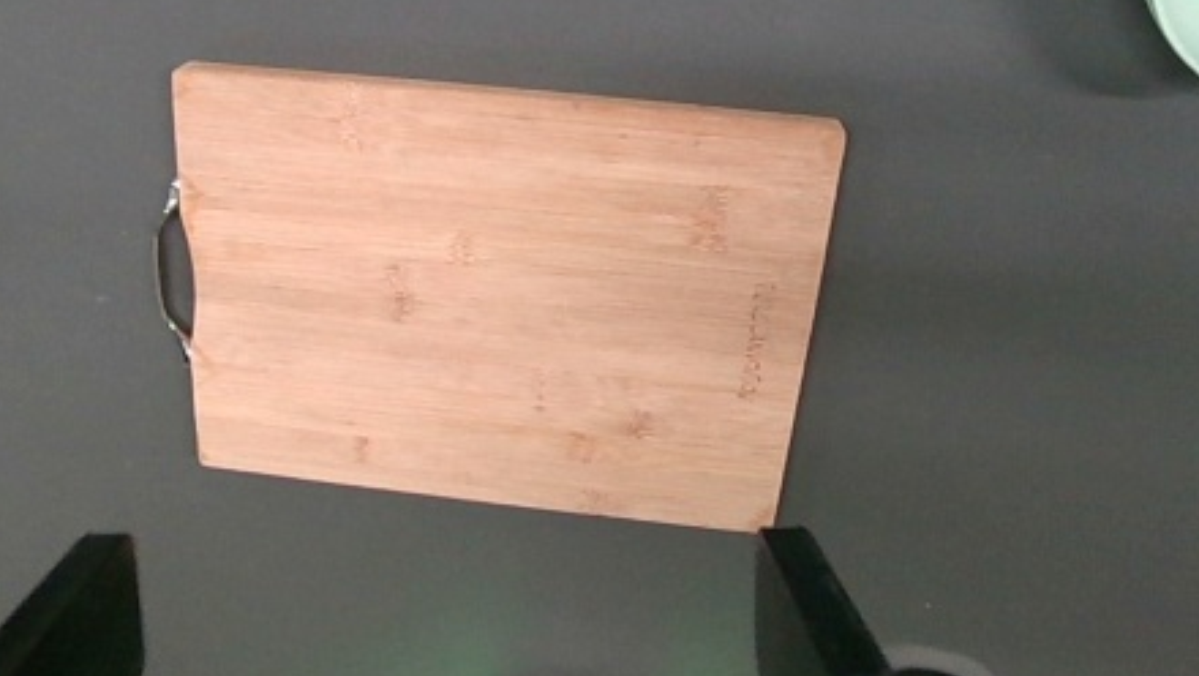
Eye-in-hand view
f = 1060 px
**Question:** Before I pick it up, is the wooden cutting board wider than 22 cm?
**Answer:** Yes

